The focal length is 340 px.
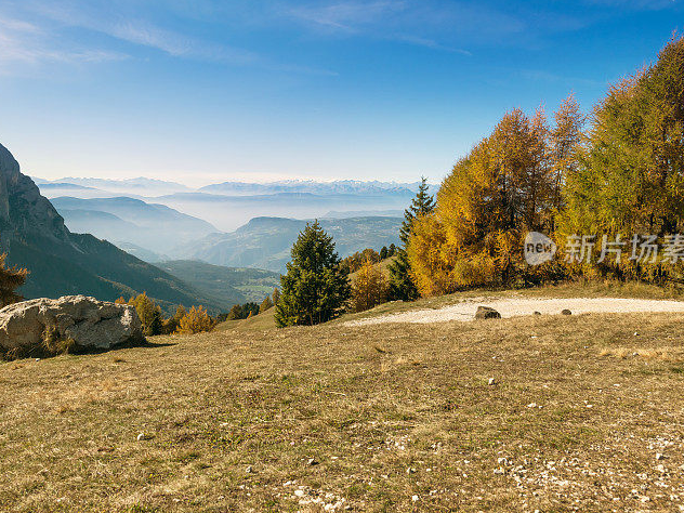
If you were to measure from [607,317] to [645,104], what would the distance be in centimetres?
1792

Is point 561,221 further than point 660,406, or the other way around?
point 561,221

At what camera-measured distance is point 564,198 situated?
101 feet

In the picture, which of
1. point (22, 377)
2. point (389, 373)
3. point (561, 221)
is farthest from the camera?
point (561, 221)

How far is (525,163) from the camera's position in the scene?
104 feet

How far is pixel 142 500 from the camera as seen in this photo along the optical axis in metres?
6.10

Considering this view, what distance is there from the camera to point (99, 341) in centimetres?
2113

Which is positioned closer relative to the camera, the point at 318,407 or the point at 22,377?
the point at 318,407

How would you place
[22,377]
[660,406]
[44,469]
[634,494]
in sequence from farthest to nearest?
[22,377] → [660,406] → [44,469] → [634,494]

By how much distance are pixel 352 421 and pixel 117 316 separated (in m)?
20.8

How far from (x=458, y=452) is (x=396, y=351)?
9.20 metres

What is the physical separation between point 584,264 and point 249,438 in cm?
3100

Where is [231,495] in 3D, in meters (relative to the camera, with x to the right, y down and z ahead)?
(-2.01, 4.29, 6.18)

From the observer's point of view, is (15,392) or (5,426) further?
(15,392)

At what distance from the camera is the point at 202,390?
11.8 meters

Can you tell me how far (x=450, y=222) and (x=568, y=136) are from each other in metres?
13.7

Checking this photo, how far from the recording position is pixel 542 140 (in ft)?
105

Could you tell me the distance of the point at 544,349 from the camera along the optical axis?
1498 cm

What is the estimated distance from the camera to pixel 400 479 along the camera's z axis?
6445 millimetres

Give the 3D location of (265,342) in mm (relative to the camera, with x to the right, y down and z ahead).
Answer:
(-4758, 5318, 21063)

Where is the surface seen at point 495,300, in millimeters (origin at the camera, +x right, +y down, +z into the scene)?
(12045, 3458, 27465)

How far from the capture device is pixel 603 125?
1124 inches

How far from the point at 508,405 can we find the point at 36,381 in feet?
61.5
